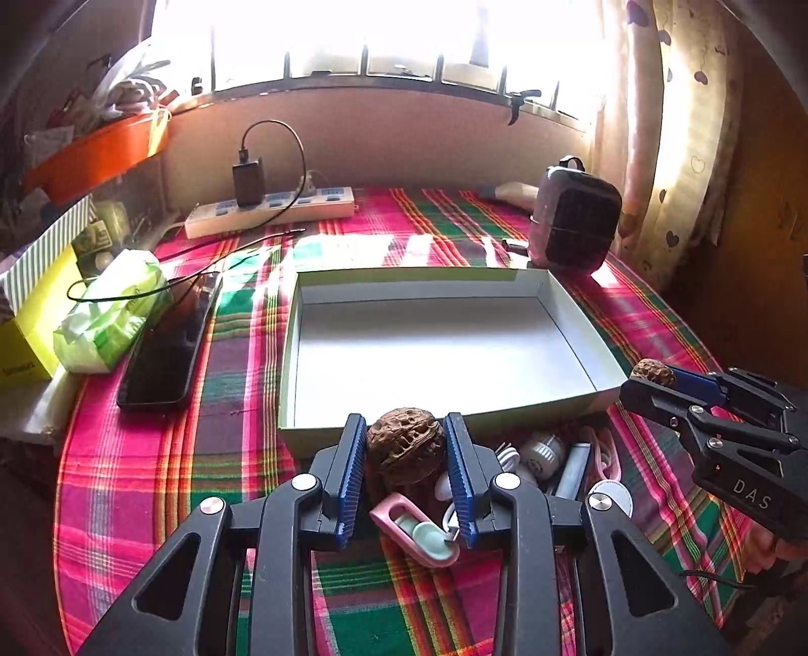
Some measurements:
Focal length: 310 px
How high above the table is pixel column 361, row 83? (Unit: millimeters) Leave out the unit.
199
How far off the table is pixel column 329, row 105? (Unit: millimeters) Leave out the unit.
156
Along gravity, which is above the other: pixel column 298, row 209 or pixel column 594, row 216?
pixel column 594, row 216
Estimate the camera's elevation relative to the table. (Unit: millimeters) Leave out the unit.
175
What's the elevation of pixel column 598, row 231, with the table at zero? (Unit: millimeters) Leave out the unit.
72
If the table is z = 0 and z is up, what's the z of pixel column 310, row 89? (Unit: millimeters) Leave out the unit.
189
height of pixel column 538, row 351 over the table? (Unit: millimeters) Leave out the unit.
0
